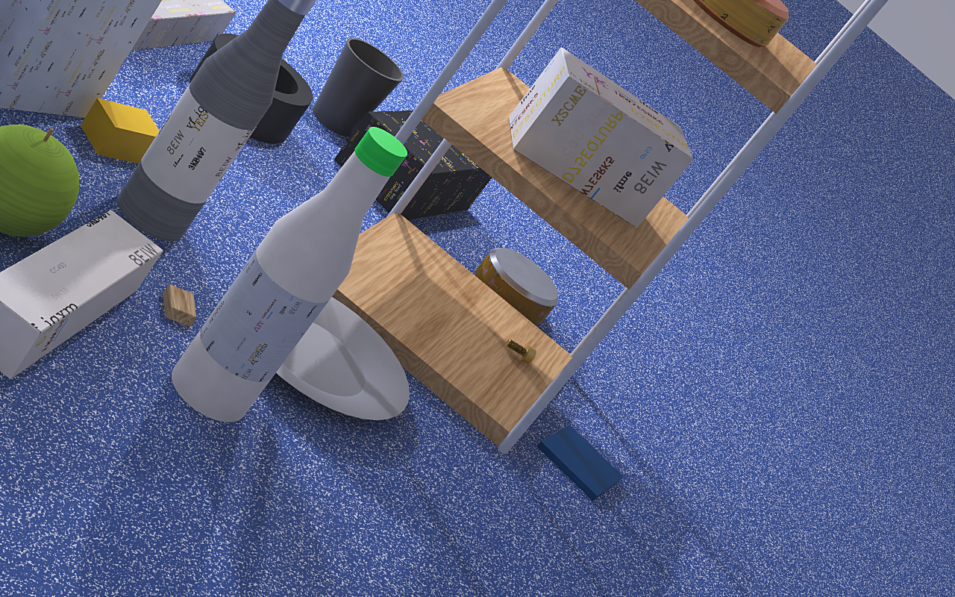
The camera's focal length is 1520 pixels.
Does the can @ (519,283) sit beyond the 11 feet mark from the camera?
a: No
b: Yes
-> a: No
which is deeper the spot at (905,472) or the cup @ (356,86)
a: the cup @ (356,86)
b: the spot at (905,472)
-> b: the spot at (905,472)
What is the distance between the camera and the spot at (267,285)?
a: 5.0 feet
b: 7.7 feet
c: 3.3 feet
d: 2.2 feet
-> c: 3.3 feet
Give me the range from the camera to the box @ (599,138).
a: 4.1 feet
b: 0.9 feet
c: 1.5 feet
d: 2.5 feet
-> a: 4.1 feet
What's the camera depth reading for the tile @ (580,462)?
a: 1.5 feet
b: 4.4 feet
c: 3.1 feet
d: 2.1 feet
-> b: 4.4 feet
